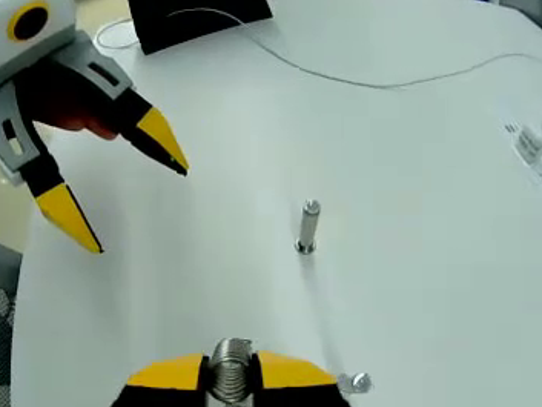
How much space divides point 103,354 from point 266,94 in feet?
1.05

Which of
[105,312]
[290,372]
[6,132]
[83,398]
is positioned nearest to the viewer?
[290,372]

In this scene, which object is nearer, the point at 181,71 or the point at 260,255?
the point at 260,255

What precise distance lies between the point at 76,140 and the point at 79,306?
0.706 ft

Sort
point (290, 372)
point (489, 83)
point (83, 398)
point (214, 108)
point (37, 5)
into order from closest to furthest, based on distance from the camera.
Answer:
point (290, 372)
point (37, 5)
point (83, 398)
point (214, 108)
point (489, 83)

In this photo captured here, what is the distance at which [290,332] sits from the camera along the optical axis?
220 mm

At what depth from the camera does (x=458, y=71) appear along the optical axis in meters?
0.41

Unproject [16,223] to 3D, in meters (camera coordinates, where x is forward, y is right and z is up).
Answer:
(1.193, -1.207, -0.099)

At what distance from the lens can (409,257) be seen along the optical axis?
250mm

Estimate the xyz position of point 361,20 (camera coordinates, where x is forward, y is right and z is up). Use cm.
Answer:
(49.0, 16.8, 31.8)

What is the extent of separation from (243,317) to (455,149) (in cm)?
28.2

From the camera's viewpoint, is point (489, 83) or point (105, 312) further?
point (489, 83)

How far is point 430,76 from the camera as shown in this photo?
0.40m

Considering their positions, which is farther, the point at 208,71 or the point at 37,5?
the point at 208,71

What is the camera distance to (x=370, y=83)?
0.38 m

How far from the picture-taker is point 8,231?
45.84 inches

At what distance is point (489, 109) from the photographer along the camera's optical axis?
0.36m

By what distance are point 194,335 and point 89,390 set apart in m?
0.10

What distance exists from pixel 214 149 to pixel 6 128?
0.669ft

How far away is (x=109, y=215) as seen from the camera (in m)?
0.28

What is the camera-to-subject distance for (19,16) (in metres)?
0.11

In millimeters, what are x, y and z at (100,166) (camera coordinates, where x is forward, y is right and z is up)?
(312, -182, 40)

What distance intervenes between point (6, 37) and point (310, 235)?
23.4cm
